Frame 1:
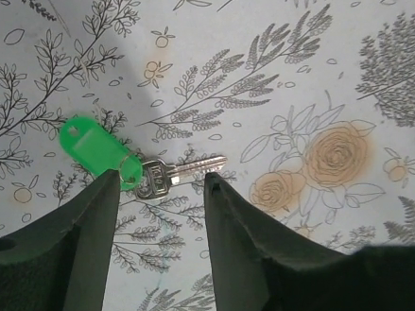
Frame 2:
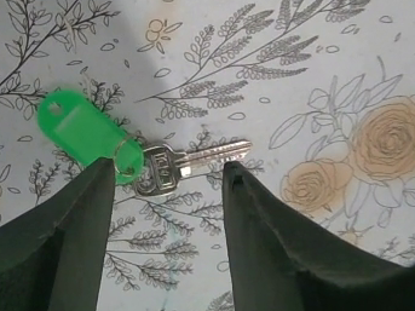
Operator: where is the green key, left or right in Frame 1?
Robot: left
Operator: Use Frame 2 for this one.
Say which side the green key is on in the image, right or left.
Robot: left
